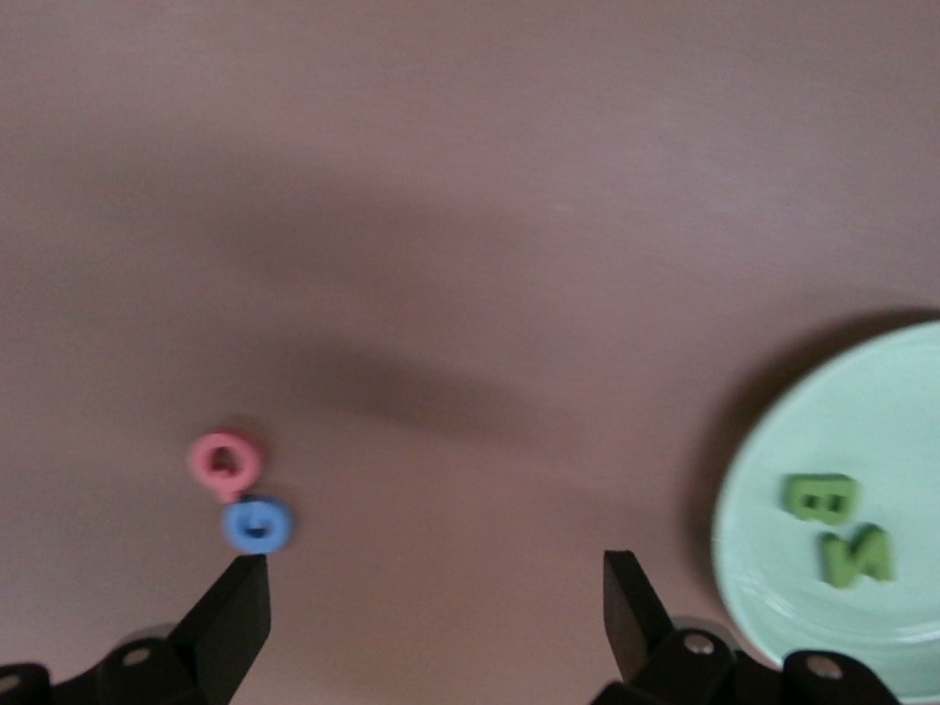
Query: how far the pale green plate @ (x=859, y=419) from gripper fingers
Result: roughly 22.4 centimetres
